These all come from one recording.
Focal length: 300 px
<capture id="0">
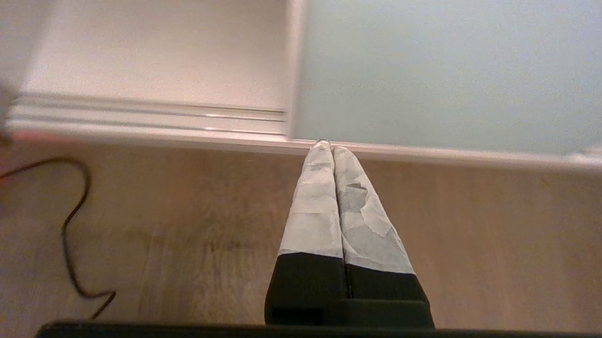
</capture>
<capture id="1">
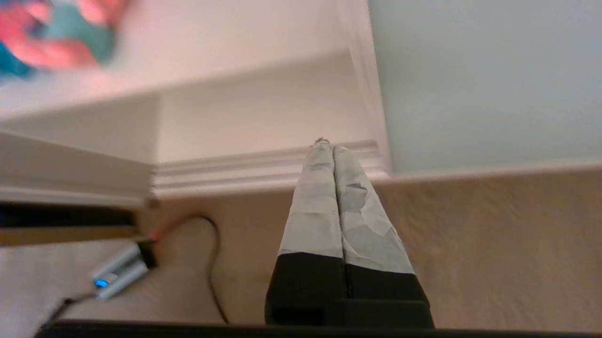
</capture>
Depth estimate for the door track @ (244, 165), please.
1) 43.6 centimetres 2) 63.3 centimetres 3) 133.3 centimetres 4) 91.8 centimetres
4)

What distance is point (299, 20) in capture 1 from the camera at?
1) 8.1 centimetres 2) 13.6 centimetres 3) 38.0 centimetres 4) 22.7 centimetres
3)

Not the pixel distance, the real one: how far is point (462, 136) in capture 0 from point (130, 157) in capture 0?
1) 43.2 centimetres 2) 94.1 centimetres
2)

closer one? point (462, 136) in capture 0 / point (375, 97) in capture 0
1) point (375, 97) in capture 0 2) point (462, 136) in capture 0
1)

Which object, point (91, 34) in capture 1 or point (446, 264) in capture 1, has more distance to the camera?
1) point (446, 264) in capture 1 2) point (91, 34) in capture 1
1)

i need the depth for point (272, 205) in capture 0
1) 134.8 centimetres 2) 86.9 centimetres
2)

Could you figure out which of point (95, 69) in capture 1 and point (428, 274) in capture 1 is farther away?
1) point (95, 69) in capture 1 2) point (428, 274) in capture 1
2)

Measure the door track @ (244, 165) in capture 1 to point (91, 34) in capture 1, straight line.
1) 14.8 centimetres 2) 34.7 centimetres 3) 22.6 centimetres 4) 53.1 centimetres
4)

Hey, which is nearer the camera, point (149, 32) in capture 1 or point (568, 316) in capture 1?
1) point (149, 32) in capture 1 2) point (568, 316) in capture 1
1)

